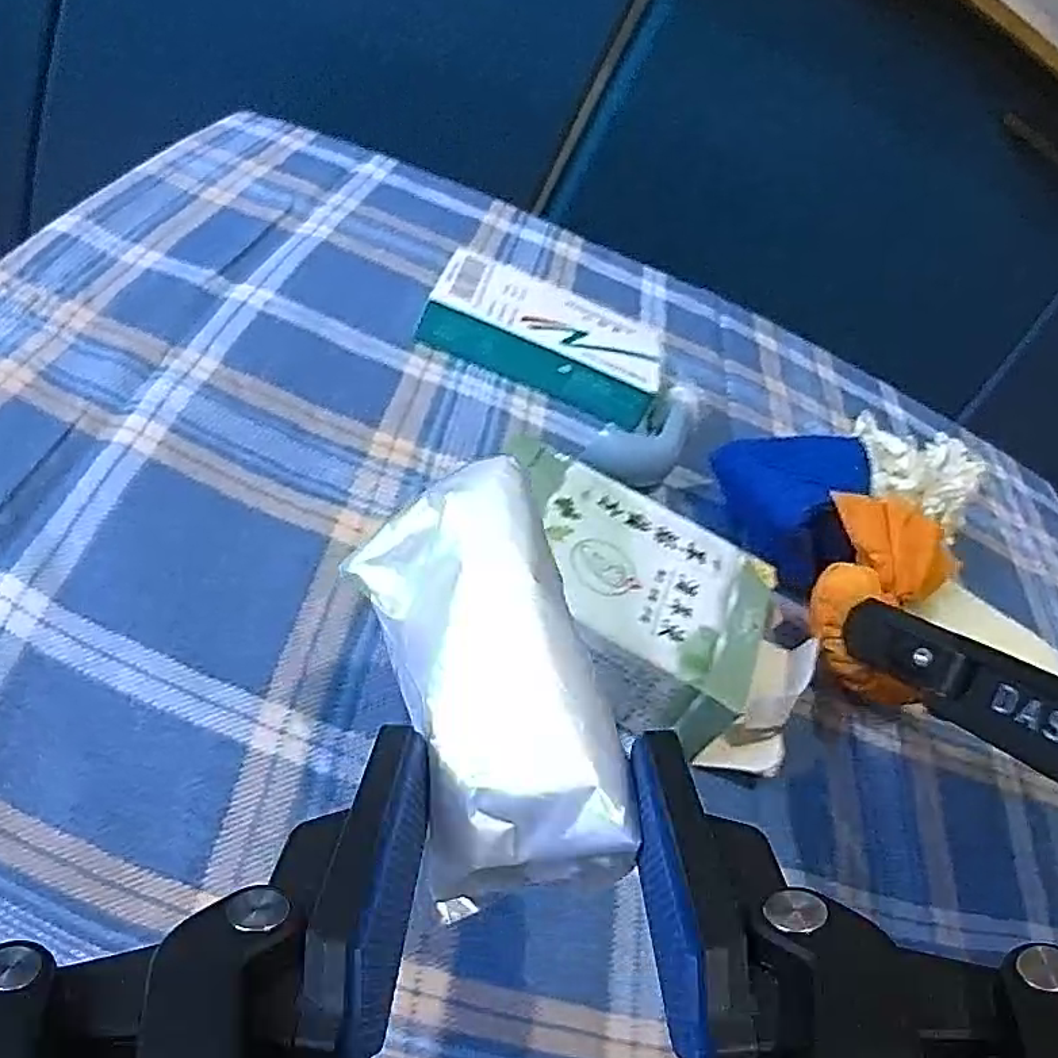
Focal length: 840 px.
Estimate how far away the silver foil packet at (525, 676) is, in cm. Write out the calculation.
Physical size ≈ 2.8 cm
Opposite edges: (407, 709), (590, 659)
Size in pixels = √((590 − 407)² + (709 − 659)²) = 190 px
Depth = focal length × physical size ÷ size in pixels = 840 × 2.8 ÷ 190 = 12.4 cm
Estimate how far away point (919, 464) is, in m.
0.317
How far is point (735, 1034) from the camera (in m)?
0.063
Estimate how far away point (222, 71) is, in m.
0.471
